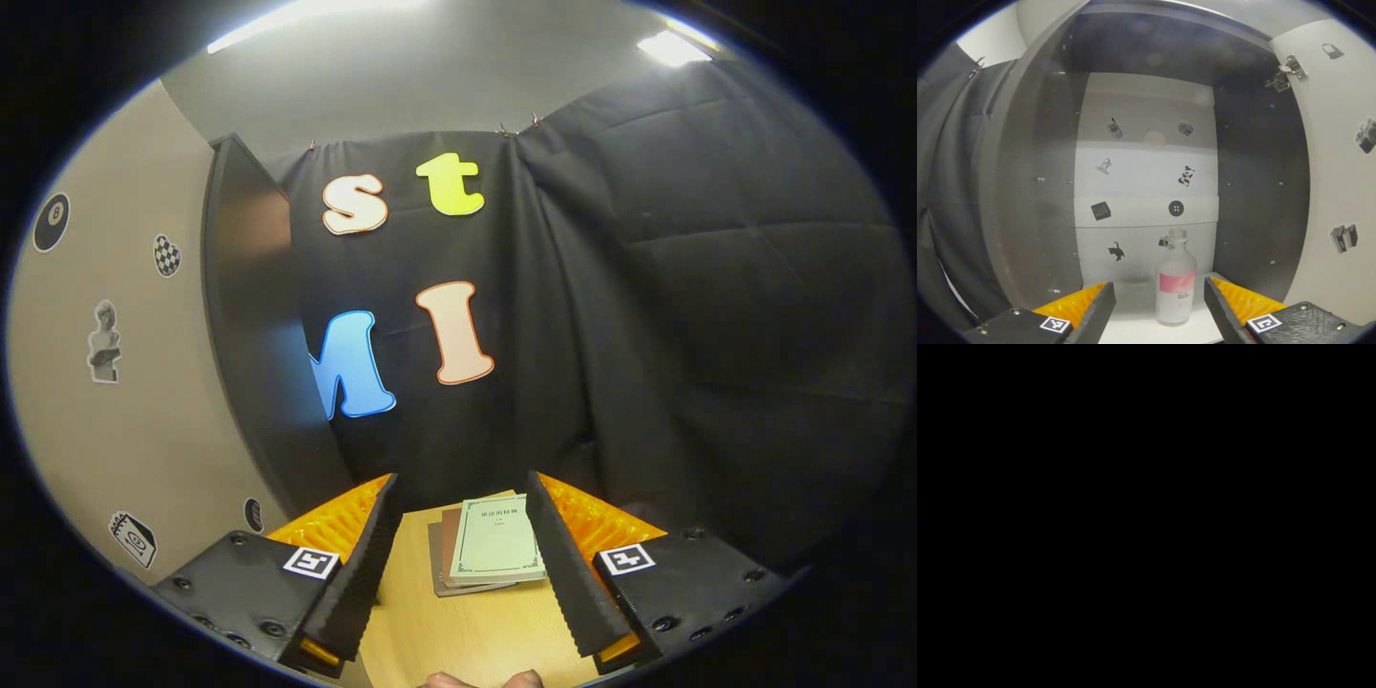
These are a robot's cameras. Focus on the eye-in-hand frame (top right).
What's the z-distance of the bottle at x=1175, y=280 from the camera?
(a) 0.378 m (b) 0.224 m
(b)
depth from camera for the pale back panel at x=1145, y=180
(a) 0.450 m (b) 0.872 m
(a)
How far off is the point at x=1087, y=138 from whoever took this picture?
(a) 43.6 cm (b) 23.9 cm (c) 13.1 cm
(a)
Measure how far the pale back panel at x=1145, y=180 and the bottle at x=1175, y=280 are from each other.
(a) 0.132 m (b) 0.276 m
(b)
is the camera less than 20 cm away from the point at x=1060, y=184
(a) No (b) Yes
(a)
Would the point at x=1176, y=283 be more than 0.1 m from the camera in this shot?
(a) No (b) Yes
(b)
